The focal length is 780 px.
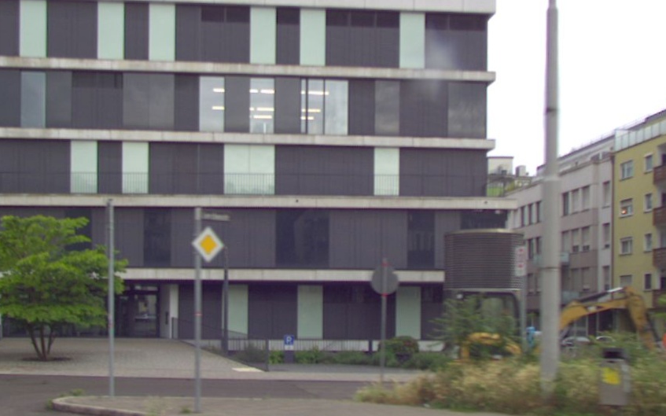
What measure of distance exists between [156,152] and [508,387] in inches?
1215

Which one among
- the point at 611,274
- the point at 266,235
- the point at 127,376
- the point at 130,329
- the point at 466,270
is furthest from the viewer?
the point at 611,274

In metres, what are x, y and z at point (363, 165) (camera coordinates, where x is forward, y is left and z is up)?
(43.60, -1.57, 2.16)

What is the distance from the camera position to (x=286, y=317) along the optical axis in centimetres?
4177

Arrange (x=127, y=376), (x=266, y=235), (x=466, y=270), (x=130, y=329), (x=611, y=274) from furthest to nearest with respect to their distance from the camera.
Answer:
(x=611, y=274) → (x=130, y=329) → (x=266, y=235) → (x=466, y=270) → (x=127, y=376)

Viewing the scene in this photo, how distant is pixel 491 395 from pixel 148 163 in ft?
101

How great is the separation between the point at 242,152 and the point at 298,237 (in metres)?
5.86

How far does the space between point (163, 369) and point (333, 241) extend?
541 inches

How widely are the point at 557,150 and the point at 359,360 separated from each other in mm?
22747

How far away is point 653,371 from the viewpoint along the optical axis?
43.5 ft

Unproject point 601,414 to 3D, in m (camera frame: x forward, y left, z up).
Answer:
(12.78, -4.28, -3.22)

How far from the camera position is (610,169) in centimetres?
6384

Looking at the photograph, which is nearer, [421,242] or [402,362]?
[402,362]

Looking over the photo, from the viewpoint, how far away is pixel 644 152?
5939 centimetres

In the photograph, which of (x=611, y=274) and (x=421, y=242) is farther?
(x=611, y=274)

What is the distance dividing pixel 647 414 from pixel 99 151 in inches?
1341

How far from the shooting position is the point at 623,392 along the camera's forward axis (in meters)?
11.9

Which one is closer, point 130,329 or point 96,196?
point 96,196

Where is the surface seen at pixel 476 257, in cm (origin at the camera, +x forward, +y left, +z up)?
(3377, -596, -208)

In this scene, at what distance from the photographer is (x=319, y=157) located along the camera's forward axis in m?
43.2

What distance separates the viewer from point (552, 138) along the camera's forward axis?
1398 cm

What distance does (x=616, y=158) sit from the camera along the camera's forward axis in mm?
63050

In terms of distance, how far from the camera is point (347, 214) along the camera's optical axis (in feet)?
133
